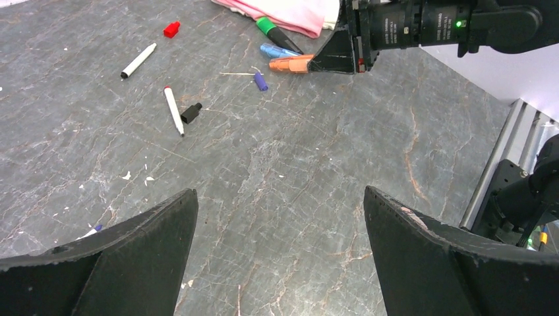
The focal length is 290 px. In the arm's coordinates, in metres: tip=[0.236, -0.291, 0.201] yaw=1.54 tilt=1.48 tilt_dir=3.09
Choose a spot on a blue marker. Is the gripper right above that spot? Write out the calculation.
Blue marker: at (274, 52)
Spot straight below the gripper: (247, 274)
Offset right in the picture ~ 0.019 m
Offset up in the picture ~ 0.345 m
Picture right, in the arm's axes = (cos(yaw), sin(yaw)) = (cos(1.54), sin(1.54)) = (0.031, 1.000)
Picture up, in the arm's axes = (-sin(yaw), cos(yaw)) = (-1.000, 0.031)
Move = offset right * picture right + offset up * picture up = 0.019 * (0.031, 1.000) + 0.345 * (-1.000, 0.031) = (-0.344, 0.030) m
Goal = tip + move = (0.236, -0.291) + (-0.344, 0.030) = (-0.108, -0.261) m
Distance to move = sqrt((-0.344)**2 + 0.030**2) = 0.345 m
Lined up (within 0.02 m)? 0.345 >= 0.02, so no
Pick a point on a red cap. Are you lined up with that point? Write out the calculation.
Red cap: at (171, 29)
Spot straight below the gripper: (247, 274)
Offset right in the picture ~ -0.149 m
Offset up in the picture ~ 0.364 m
Picture right, in the arm's axes = (cos(yaw), sin(yaw)) = (cos(1.54), sin(1.54)) = (0.031, 1.000)
Picture up, in the arm's axes = (-sin(yaw), cos(yaw)) = (-1.000, 0.031)
Move = offset right * picture right + offset up * picture up = -0.149 * (0.031, 1.000) + 0.364 * (-1.000, 0.031) = (-0.369, -0.138) m
Goal = tip + move = (0.236, -0.291) + (-0.369, -0.138) = (-0.133, -0.429) m
Distance to move = sqrt((-0.369)**2 + (-0.138)**2) = 0.394 m
Lined up (within 0.02 m)? 0.394 >= 0.02, so no
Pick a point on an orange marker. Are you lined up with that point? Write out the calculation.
Orange marker: at (292, 65)
Spot straight below the gripper: (247, 274)
Offset right in the picture ~ 0.047 m
Offset up in the picture ~ 0.305 m
Picture right, in the arm's axes = (cos(yaw), sin(yaw)) = (cos(1.54), sin(1.54)) = (0.031, 1.000)
Picture up, in the arm's axes = (-sin(yaw), cos(yaw)) = (-1.000, 0.031)
Move = offset right * picture right + offset up * picture up = 0.047 * (0.031, 1.000) + 0.305 * (-1.000, 0.031) = (-0.304, 0.056) m
Goal = tip + move = (0.236, -0.291) + (-0.304, 0.056) = (-0.068, -0.235) m
Distance to move = sqrt((-0.304)**2 + 0.056**2) = 0.309 m
Lined up (within 0.02 m)? 0.309 >= 0.02, so no
